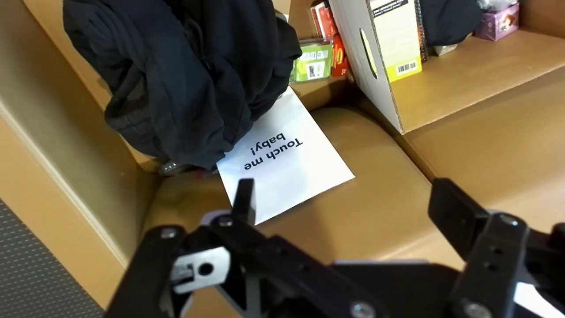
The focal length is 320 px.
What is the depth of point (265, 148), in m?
0.659
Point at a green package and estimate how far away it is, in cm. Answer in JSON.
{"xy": [314, 64], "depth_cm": 73.3}
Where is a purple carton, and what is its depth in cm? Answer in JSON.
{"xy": [499, 23], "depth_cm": 69.8}
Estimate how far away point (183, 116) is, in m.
0.534
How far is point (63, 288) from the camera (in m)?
0.594
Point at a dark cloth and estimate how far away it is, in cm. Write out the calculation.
Location: (450, 21)
Opposite edges: (423, 24), (481, 16)
Size in pixels = √((481 - 423)² + (24 - 16)²) = 59 px
Physical size ≈ 12.8 cm
Depth = focal length × physical size / size in pixels = 320 × 12.8 / 59 = 69.4 cm
